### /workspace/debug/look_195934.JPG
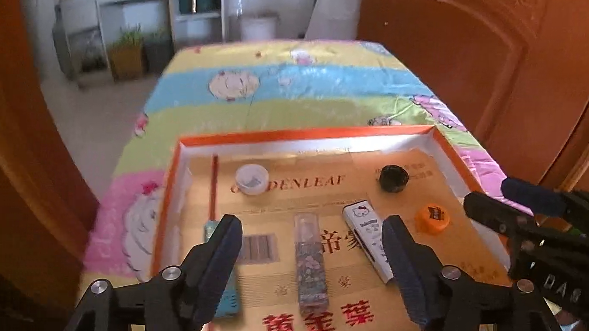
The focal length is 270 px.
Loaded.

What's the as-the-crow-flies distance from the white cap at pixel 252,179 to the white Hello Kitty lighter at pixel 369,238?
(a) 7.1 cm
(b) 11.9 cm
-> b
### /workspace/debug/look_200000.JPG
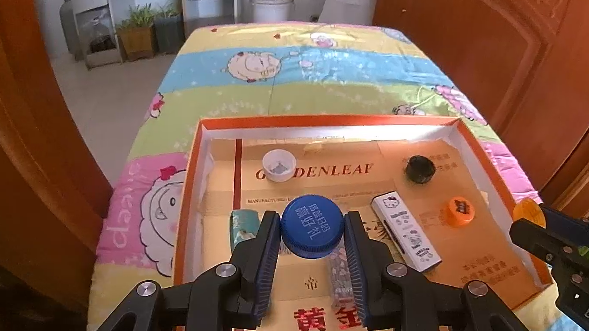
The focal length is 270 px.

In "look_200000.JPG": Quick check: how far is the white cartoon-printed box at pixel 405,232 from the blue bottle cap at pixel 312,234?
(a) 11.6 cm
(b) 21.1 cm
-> a
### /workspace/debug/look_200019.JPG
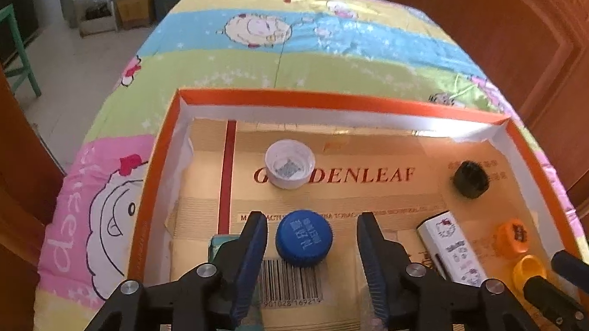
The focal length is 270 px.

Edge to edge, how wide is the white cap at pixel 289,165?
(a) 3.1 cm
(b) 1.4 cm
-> a
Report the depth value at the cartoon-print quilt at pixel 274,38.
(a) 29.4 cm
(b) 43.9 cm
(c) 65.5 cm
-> a
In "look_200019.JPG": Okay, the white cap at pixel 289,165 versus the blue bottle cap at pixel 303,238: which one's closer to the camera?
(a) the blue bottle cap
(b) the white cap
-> a
